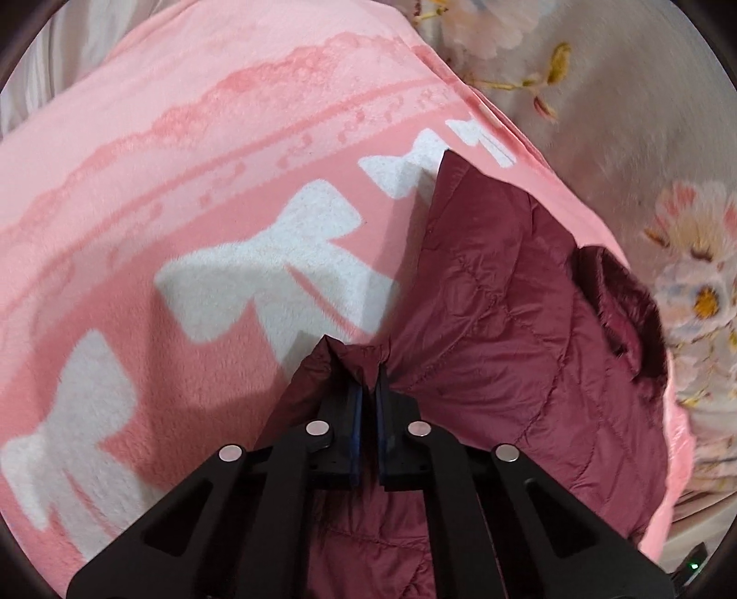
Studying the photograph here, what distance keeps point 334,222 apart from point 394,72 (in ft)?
0.69

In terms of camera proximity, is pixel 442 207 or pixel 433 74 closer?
pixel 442 207

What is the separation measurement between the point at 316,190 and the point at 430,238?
74 mm

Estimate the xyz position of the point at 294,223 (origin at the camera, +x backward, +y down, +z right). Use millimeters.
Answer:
(-144, -40, -39)

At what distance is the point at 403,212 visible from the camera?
185 millimetres

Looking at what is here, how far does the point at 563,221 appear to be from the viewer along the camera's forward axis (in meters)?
0.27

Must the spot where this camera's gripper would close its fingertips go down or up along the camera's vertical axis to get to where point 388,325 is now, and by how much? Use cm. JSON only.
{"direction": "up", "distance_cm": 2.1}

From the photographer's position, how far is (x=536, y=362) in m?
0.13

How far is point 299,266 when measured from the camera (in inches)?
5.35

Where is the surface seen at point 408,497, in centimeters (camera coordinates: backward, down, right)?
(-8.9, 7.7, 1.6)

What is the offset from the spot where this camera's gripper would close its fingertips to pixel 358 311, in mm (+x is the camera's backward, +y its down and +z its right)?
(-10, -28, -5)

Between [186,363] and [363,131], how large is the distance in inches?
8.14

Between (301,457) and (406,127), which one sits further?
(406,127)

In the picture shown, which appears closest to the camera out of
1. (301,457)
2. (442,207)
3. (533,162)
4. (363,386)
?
(301,457)

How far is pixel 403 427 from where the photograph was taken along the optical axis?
7.8cm

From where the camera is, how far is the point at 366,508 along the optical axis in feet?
0.27

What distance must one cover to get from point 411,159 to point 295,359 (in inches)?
7.18

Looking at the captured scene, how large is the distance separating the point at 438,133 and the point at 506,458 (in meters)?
0.27

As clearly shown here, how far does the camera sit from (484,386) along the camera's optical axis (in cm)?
11.6

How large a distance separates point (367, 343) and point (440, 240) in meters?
0.07

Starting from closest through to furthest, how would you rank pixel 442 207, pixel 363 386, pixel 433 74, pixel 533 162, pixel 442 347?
pixel 363 386 < pixel 442 347 < pixel 442 207 < pixel 433 74 < pixel 533 162

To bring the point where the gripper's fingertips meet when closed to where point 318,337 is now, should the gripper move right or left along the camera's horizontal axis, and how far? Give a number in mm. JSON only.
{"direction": "left", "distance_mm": 22}

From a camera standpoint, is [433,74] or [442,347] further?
[433,74]

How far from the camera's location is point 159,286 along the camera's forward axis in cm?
10.1

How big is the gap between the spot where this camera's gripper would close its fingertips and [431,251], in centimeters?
6.9

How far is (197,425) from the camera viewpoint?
87mm

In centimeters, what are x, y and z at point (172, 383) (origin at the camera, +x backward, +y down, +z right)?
(-8.9, 3.4, -7.7)
